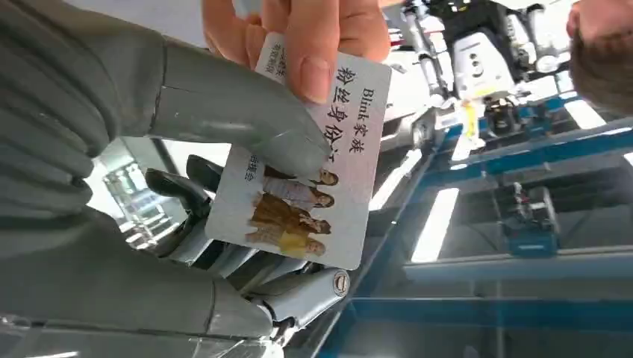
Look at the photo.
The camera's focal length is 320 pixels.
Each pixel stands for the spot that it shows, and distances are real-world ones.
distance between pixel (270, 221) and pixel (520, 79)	2.04 meters
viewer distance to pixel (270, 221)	0.11 meters
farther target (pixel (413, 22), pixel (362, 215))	Pixel (413, 22)
